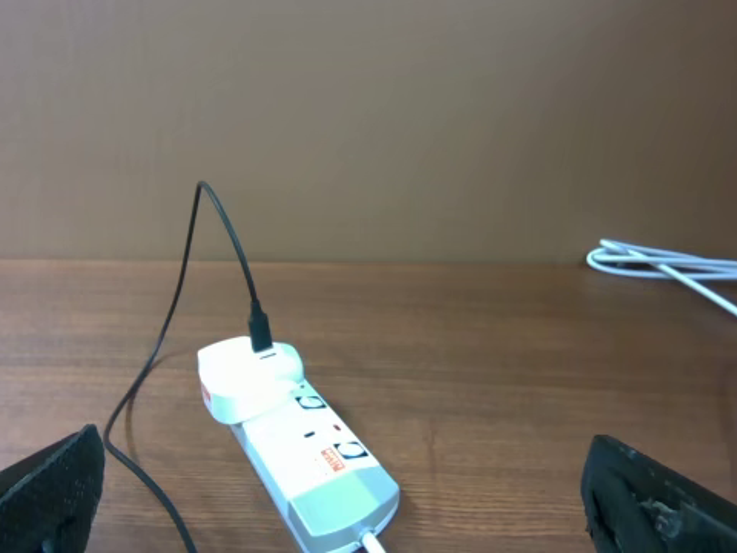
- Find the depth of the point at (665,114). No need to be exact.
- 23 in
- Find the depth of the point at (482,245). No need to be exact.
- 26 in
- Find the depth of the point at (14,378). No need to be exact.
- 16 in
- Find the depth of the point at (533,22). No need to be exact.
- 21 in
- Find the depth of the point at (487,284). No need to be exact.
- 24 in
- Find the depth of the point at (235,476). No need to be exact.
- 13 in
